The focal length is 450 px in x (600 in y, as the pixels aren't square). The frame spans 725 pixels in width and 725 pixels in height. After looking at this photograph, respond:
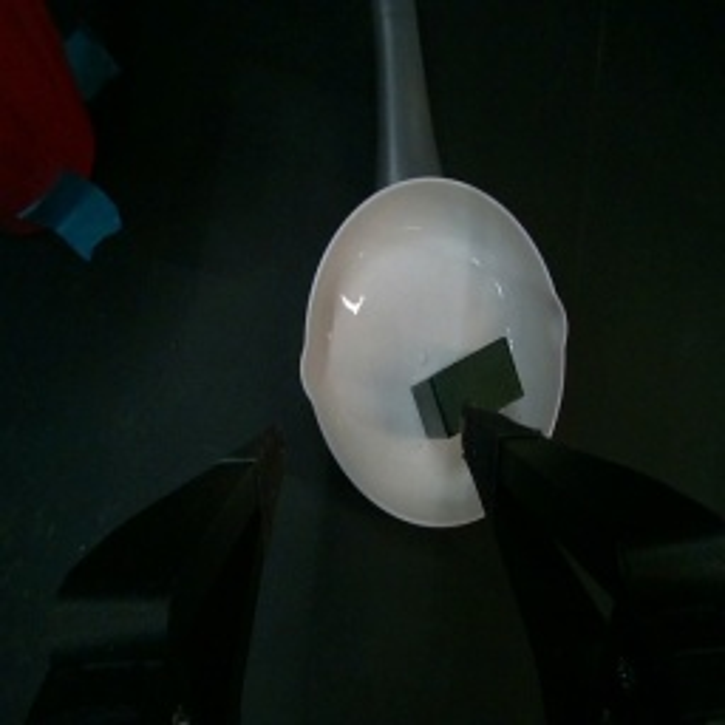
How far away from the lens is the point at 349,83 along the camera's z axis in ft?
0.962

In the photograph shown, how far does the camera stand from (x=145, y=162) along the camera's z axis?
0.271m

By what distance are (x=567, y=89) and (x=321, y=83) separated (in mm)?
187

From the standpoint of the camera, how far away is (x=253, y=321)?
0.271m

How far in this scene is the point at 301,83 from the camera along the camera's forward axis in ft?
0.947

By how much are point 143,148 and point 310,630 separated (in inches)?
9.56

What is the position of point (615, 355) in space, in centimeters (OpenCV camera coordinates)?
(18.5, -0.6, 32.3)

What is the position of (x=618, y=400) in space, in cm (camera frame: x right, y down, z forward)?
(18.6, 1.9, 32.1)

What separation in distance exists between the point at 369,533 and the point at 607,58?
0.321 m

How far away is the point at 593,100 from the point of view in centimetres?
33.4

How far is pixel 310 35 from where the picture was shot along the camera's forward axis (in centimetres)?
29.2

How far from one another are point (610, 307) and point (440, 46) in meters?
0.190

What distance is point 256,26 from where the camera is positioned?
0.287 metres

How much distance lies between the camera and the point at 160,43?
0.912 ft

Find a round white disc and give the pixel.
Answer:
[383,312]
